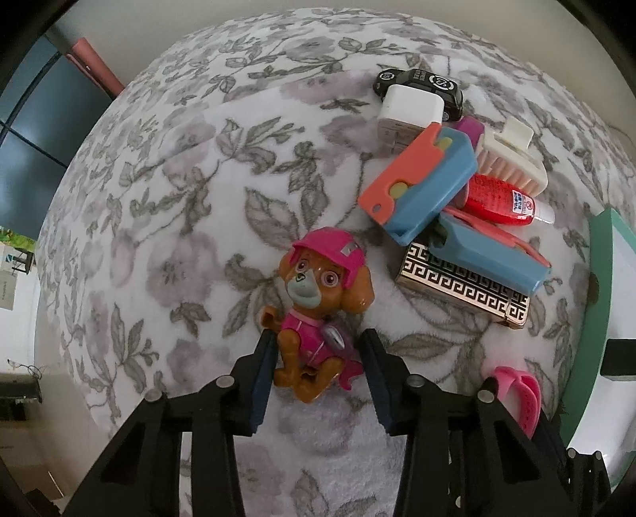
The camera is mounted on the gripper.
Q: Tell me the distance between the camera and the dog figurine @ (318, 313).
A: 0.11 m.
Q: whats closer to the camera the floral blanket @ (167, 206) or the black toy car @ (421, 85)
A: The black toy car.
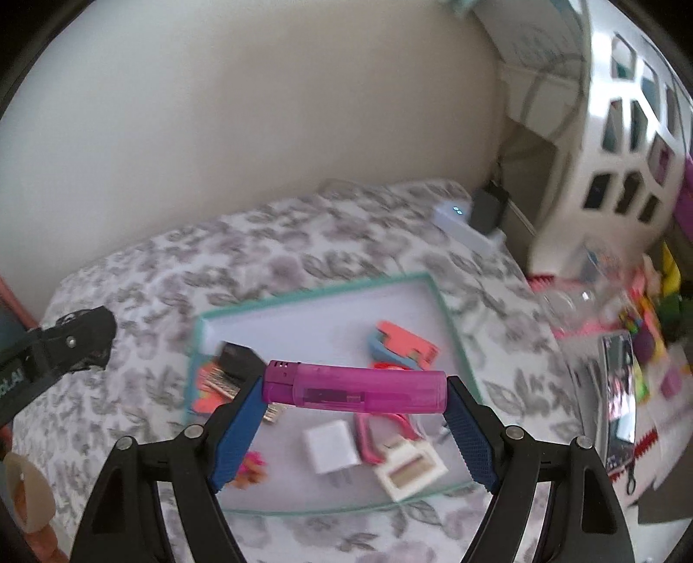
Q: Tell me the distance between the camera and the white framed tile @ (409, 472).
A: 0.18 m.
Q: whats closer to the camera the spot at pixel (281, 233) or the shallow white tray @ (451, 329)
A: The shallow white tray @ (451, 329).
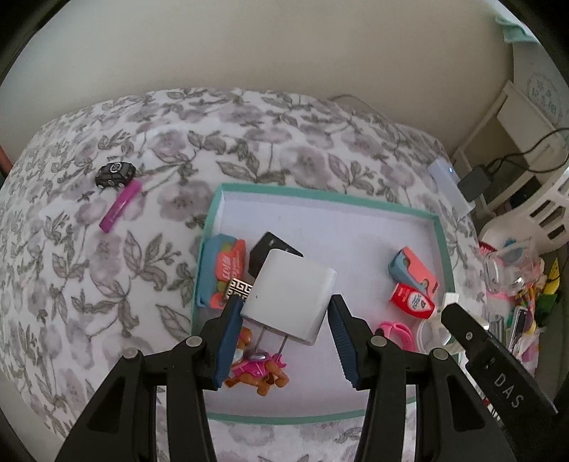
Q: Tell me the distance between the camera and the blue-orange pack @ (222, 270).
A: 0.19 m.
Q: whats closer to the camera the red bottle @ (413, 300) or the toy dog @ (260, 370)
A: The toy dog.
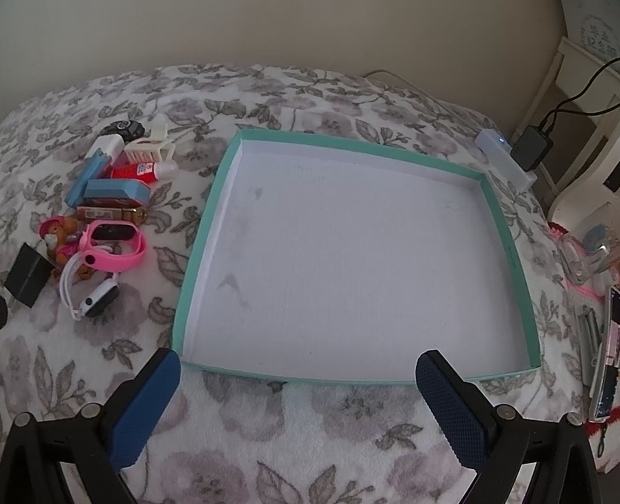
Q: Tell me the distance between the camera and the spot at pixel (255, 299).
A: 0.21 m.
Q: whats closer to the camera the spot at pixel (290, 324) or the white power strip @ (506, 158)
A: The spot at pixel (290, 324).
